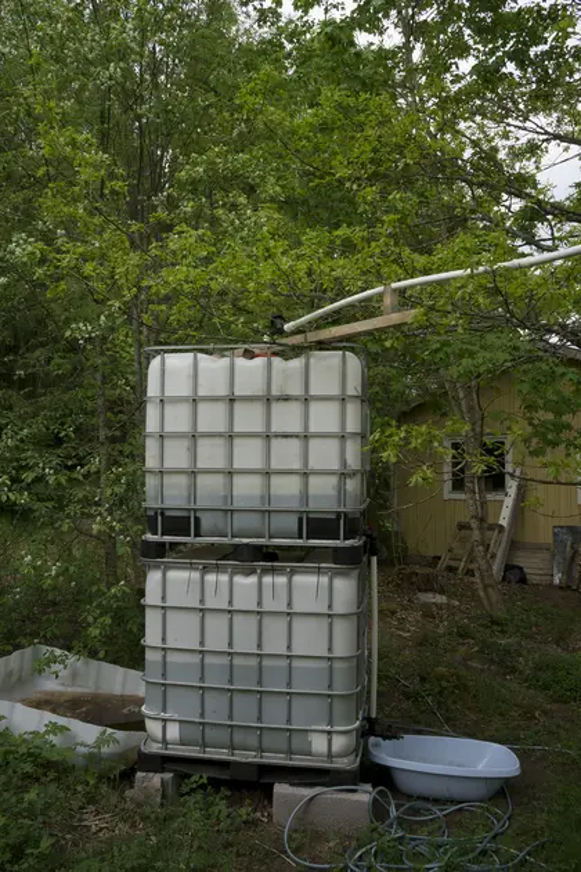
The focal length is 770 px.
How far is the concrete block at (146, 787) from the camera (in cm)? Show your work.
Endpoints: (125, 791), (161, 791)
Real span ≈ 20.7 cm
Span in pixels = 161 − 125 = 36 px
Distance from the camera = focal length × real span / span in pixels = 770 × 20.7 / 36 = 442.8 cm
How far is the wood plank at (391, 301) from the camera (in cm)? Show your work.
Endpoints: (389, 285), (390, 314)
Real span ≈ 15.7 cm
Span in pixels = √((390 − 389)² + (314 − 285)²) = 29 px
Distance from the camera = focal length × real span / span in pixels = 770 × 15.7 / 29 = 416.9 cm
